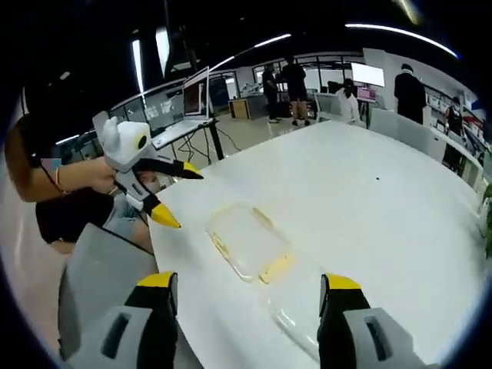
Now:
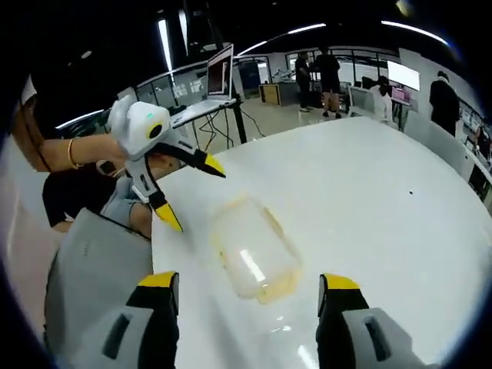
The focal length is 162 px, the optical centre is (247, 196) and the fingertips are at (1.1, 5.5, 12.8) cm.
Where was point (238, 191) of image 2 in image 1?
[227, 198]
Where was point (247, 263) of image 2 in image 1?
[246, 254]
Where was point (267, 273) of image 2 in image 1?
[265, 258]
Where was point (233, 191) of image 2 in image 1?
[222, 198]
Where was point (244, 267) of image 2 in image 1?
[244, 257]
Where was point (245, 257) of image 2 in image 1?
[243, 249]
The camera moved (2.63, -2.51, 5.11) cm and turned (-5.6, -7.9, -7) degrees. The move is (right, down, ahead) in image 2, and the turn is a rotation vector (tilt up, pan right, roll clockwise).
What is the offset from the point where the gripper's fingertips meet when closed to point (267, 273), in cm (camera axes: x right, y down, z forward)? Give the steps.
In image 1: (265, 258)
Lens distortion: too large to triangulate
Estimated depth ≈ 21.4 cm
Right of the camera ≈ 3.0 cm
Down from the camera ≈ 11.1 cm
From the fingertips = (right, down, depth) - fingertips = (3.0, 11.1, 21.4) - (1.1, 5.5, 12.8) = (1.9, 5.6, 8.6) cm
Would the fingertips close on that exact spot? no
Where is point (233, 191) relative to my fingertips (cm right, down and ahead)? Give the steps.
In image 1: (222, 198)
Lens distortion: small
Corrected for the turn = (222, 198) rotated by (5.6, 7.9, 7) degrees = (245, 181)
Shift in x = 245 - 233 = 12 px
Pixels from centre = 245 - 247 = -2 px
Depth = (focal length × move right - pixels from centre × move ahead) / shift = (162 × 2.63 - (-2) × 5.11) / 12 = (426.06 - (-10.22)) / 12 = 436.28 / 12 = 36.4 cm
Right of the camera = (x - centre x) × depth / focal length = (233 - 247) × 36.4 / 162 = -3.1 cm
Down from the camera = (y - centre y) × depth / focal length = (191 - 196) × 36.4 / 162 = -1.1 cm
From the fingertips = (right, down, depth) - fingertips = (-3.1, -1.1, 36.4) - (1.1, 5.5, 12.8) = (-4.2, -6.6, 23.6) cm
Would the fingertips close on that exact spot? no
